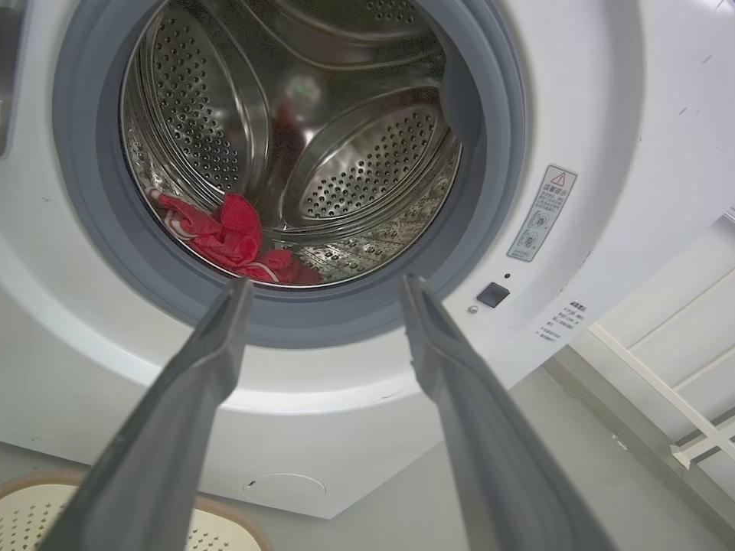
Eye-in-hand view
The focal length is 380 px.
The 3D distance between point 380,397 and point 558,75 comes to 32.5cm.
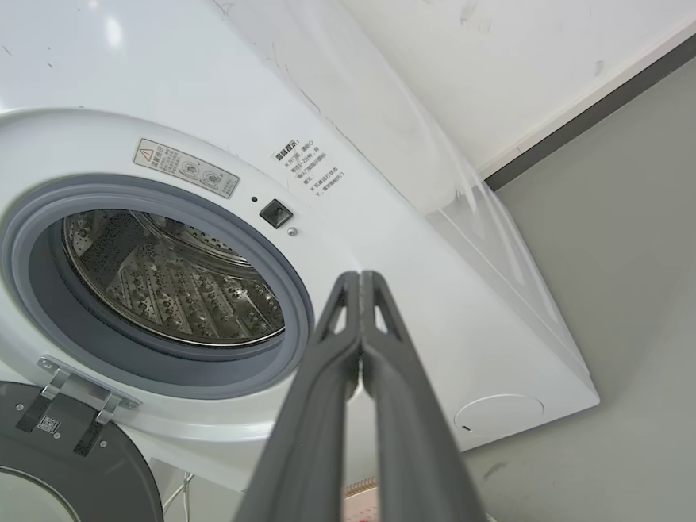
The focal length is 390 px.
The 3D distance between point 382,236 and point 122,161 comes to 22.3cm.
